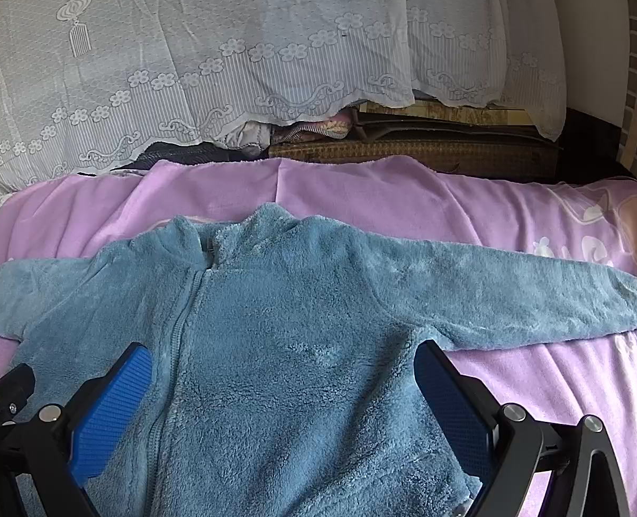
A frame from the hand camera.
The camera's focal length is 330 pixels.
Which one is closer to the lens, the point at (421,468) or the point at (372,19), in this image? The point at (421,468)
Depth comparison between the point at (478,282) and the point at (198,120): which is farther? The point at (198,120)
distance from camera to the point at (429,196)? Around 399 millimetres
Give the depth of the point at (346,101) relative to the camera. Around 575 millimetres
